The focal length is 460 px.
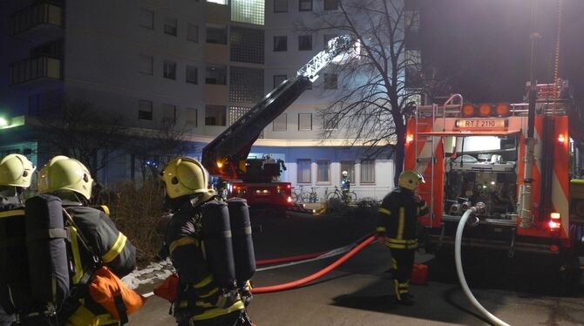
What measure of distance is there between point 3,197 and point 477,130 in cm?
624

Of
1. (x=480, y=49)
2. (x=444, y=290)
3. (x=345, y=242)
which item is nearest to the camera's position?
(x=444, y=290)

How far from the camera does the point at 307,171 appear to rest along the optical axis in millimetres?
30219

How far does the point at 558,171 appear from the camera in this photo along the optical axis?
21.0 ft

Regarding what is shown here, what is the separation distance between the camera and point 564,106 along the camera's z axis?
6723 mm

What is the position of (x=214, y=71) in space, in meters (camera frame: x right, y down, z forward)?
(-4.94, -5.83, 29.47)

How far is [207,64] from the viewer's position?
95.0ft

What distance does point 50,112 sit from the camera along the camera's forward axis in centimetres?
2094

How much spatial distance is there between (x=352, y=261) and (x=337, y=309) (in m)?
3.14

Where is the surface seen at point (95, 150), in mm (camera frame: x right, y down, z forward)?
(-8028, -516, 18797)

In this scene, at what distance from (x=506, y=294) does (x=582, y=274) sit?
2.62 m

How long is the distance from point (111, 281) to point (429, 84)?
14.9 metres

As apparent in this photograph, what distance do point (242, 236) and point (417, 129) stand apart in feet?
17.2

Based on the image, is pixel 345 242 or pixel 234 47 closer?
pixel 345 242

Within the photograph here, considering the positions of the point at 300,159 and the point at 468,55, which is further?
the point at 300,159

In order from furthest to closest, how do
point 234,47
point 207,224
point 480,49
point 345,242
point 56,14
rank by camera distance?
point 234,47
point 56,14
point 480,49
point 345,242
point 207,224

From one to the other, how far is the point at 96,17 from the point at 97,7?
0.57 metres

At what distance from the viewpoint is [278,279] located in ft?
23.3

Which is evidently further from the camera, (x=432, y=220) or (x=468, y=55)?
(x=468, y=55)

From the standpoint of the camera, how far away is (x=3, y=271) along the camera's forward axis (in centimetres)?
226

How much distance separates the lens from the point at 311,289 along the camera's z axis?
648 centimetres

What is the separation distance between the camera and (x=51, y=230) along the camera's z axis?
2178 millimetres

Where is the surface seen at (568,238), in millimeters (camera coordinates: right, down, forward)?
(3834, 1044, 6375)
